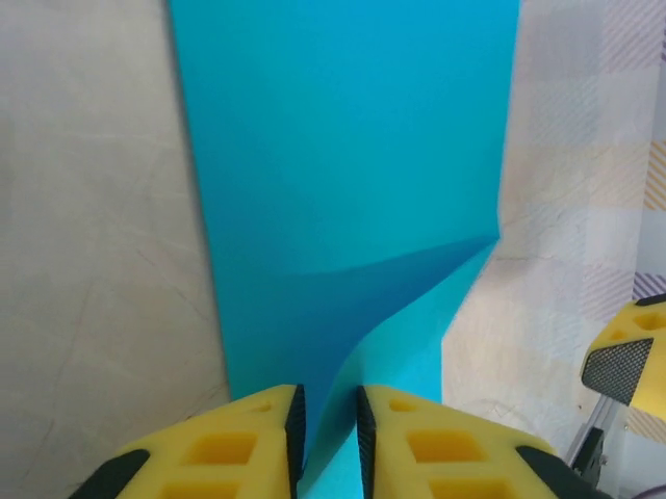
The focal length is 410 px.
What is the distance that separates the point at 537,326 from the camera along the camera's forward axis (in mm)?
252

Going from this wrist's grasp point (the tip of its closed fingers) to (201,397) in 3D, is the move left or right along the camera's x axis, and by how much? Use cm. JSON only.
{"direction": "left", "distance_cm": 2.9}

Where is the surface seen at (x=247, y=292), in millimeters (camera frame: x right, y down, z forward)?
(-18, 9, 93)

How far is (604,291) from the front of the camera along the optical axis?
37.9 centimetres

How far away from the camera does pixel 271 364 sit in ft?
0.331

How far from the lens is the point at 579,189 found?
0.276m

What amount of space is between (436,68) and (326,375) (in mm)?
103

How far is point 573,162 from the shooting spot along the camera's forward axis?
0.259 m

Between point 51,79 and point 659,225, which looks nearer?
point 51,79

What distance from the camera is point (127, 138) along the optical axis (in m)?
0.072

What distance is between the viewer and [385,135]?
11.8 cm

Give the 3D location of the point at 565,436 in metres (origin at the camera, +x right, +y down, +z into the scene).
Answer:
(0.207, 0.161, 0.350)

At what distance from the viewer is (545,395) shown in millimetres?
287

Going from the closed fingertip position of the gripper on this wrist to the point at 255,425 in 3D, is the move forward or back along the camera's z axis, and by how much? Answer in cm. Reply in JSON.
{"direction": "back", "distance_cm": 2.3}

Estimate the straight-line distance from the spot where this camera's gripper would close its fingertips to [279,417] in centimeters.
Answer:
2.3

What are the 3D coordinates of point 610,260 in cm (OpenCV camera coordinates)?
(26.8, 0.9, 38.3)

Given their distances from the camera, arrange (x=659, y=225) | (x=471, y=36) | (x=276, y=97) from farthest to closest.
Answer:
(x=659, y=225), (x=471, y=36), (x=276, y=97)

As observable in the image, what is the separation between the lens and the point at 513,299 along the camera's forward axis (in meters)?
0.217

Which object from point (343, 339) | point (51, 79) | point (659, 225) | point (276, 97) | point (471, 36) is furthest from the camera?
point (659, 225)

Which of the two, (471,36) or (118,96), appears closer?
(118,96)

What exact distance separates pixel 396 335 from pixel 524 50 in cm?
14.6

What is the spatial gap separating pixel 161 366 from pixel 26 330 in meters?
0.025

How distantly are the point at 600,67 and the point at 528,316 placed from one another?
7.08 inches

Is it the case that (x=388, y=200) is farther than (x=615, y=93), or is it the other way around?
(x=615, y=93)

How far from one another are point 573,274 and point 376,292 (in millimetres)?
238

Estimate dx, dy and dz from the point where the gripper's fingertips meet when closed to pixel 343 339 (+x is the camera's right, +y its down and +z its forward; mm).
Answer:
(4, -10, 23)

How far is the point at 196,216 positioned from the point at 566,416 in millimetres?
377
